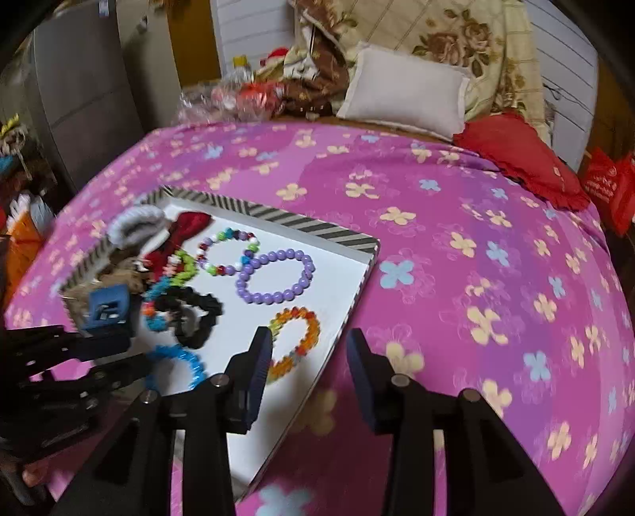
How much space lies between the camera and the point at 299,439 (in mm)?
139

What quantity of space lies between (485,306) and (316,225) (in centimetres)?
18.8

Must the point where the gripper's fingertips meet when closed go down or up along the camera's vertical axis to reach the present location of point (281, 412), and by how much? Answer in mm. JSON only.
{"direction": "down", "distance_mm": 64}

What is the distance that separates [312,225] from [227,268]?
0.093 metres

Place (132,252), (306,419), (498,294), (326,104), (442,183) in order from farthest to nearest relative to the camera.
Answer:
(326,104) → (442,183) → (132,252) → (498,294) → (306,419)

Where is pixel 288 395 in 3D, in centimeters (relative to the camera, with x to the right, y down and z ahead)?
(-1.3, 9.0, 16.0)

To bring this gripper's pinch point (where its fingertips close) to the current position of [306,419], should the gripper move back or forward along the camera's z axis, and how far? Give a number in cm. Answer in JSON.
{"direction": "forward", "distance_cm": 1.9}

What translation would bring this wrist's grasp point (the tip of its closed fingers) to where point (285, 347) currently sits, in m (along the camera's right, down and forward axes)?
(-0.017, 0.023, 0.055)

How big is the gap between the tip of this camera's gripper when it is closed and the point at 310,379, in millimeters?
56

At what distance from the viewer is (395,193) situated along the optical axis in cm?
31.2

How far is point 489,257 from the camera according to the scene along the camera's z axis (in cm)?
22.8

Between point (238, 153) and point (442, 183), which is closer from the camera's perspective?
point (442, 183)

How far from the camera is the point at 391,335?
0.185 metres

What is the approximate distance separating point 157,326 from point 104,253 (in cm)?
17.5

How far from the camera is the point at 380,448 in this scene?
129mm

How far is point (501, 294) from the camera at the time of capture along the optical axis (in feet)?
0.641

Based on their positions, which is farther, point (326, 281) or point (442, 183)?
point (442, 183)

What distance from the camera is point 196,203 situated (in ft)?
0.978

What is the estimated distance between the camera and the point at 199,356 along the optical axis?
0.594 ft

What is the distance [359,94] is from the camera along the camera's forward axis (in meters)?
0.621

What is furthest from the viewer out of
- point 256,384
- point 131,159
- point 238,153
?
point 131,159

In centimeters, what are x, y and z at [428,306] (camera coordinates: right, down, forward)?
(11.0, 3.1, 19.8)

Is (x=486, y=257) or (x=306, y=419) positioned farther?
(x=486, y=257)

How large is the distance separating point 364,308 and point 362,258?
50 mm

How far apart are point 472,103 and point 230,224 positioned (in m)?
0.876

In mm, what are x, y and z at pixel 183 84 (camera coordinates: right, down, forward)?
(-713, -1085, 956)

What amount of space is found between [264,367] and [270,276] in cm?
13.5
